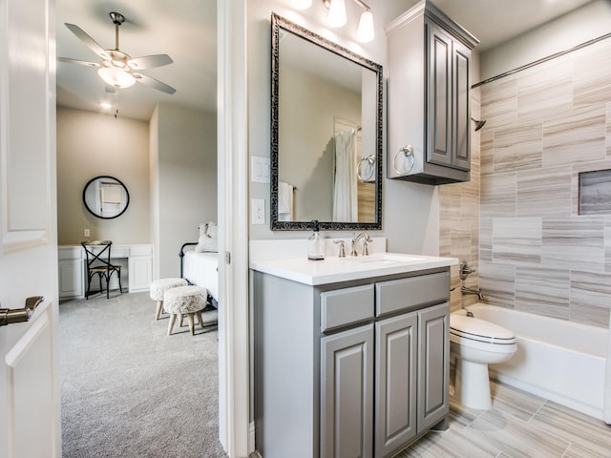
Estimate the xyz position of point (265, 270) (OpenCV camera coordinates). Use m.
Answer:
(-0.18, 0.19, 1.29)

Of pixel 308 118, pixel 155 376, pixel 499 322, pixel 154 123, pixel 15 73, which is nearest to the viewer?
pixel 15 73

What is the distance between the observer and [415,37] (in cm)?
177

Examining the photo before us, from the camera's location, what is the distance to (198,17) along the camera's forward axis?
250 cm

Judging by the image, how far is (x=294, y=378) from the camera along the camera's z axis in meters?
1.12

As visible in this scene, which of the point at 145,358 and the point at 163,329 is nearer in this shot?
the point at 145,358

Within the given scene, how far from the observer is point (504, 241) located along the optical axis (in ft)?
8.58

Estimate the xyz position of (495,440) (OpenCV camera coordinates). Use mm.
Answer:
(1005, 1122, 1497)

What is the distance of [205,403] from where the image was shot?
1.77 meters

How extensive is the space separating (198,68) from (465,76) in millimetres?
2873

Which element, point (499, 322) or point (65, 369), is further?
point (499, 322)

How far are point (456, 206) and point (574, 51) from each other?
144 cm

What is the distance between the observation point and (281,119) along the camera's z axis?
1500 mm

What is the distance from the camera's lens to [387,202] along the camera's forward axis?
1.99 m

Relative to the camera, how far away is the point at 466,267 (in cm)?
254

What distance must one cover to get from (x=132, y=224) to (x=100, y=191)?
71cm

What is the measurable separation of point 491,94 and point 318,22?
200 centimetres

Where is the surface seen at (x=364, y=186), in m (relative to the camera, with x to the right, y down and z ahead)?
(0.39, -0.28, 1.87)

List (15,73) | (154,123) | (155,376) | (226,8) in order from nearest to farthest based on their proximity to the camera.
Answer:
1. (15,73)
2. (226,8)
3. (155,376)
4. (154,123)

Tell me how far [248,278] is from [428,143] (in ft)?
4.40

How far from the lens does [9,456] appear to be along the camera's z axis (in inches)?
20.5

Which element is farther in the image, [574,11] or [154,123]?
[154,123]

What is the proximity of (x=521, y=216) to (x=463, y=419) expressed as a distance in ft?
5.90
